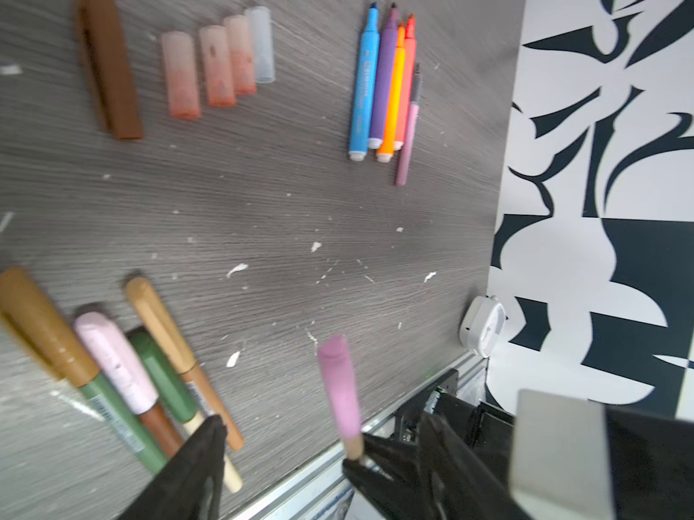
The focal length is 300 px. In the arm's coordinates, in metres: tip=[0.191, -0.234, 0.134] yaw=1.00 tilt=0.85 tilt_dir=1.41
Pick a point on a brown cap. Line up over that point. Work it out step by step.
Brown cap: at (18, 305)
Where the gripper would land: (171, 334)
Error right in the image ~ -0.058 m
Error up in the image ~ 0.027 m
Image right, in the arm's axes = (cos(yaw), sin(yaw)) = (cos(1.00), sin(1.00)) = (0.540, 0.841)
Image up, in the arm's axes = (-sin(yaw), cos(yaw)) = (-0.841, 0.540)
Move = error right * image right + error up * image up = -0.058 * (0.540, 0.841) + 0.027 * (-0.841, 0.540) = (-0.054, -0.034) m
Goal = tip + move = (0.191, -0.234) + (-0.054, -0.034) = (0.137, -0.268) m
Distance to move = sqrt((-0.054)**2 + (-0.034)**2) = 0.064 m
Already lined up (within 0.02 m)? 0.064 >= 0.02, so no
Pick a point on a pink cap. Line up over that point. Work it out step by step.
Pink cap: at (100, 335)
Where the gripper would land: (171, 334)
Error right in the image ~ -0.031 m
Error up in the image ~ 0.008 m
Image right, in the arm's axes = (cos(yaw), sin(yaw)) = (cos(1.00), sin(1.00)) = (0.540, 0.841)
Image up, in the arm's axes = (-sin(yaw), cos(yaw)) = (-0.841, 0.540)
Move = error right * image right + error up * image up = -0.031 * (0.540, 0.841) + 0.008 * (-0.841, 0.540) = (-0.023, -0.022) m
Goal = tip + move = (0.191, -0.234) + (-0.023, -0.022) = (0.168, -0.256) m
Distance to move = sqrt((-0.023)**2 + (-0.022)**2) = 0.032 m
Already lined up (within 0.02 m)? 0.032 >= 0.02, so no
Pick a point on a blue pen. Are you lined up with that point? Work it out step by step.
Blue pen: at (364, 91)
Where the gripper would land: (171, 334)
Error right in the image ~ 0.169 m
Error up in the image ~ 0.156 m
Image right, in the arm's axes = (cos(yaw), sin(yaw)) = (cos(1.00), sin(1.00)) = (0.540, 0.841)
Image up, in the arm's axes = (-sin(yaw), cos(yaw)) = (-0.841, 0.540)
Move = error right * image right + error up * image up = 0.169 * (0.540, 0.841) + 0.156 * (-0.841, 0.540) = (-0.040, 0.226) m
Goal = tip + move = (0.191, -0.234) + (-0.040, 0.226) = (0.151, -0.008) m
Distance to move = sqrt((-0.040)**2 + 0.226**2) = 0.230 m
Lined up (within 0.02 m)? 0.230 >= 0.02, so no
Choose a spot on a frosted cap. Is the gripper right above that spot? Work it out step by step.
Frosted cap: at (267, 63)
Where the gripper would land: (171, 334)
Error right in the image ~ 0.067 m
Error up in the image ~ 0.148 m
Image right, in the arm's axes = (cos(yaw), sin(yaw)) = (cos(1.00), sin(1.00)) = (0.540, 0.841)
Image up, in the arm's axes = (-sin(yaw), cos(yaw)) = (-0.841, 0.540)
Move = error right * image right + error up * image up = 0.067 * (0.540, 0.841) + 0.148 * (-0.841, 0.540) = (-0.088, 0.136) m
Goal = tip + move = (0.191, -0.234) + (-0.088, 0.136) = (0.103, -0.098) m
Distance to move = sqrt((-0.088)**2 + 0.136**2) = 0.162 m
Lined up (within 0.02 m)? 0.162 >= 0.02, so no
